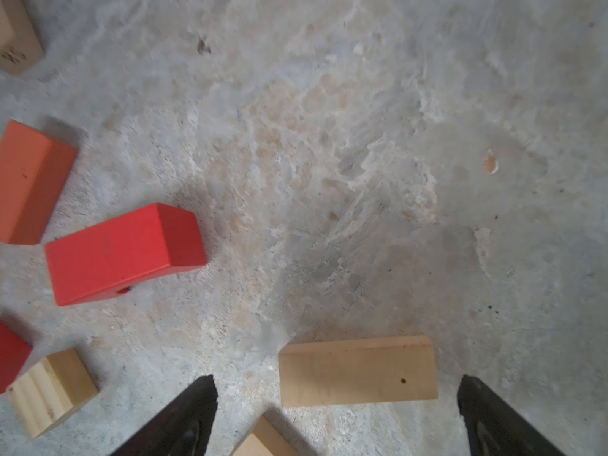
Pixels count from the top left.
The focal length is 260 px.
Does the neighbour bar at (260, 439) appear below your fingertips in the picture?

yes

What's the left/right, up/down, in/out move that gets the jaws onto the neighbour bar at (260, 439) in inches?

left by 1.4 inches, then down by 2.0 inches, then forward by 0.5 inches

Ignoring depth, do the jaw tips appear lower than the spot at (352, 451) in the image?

no

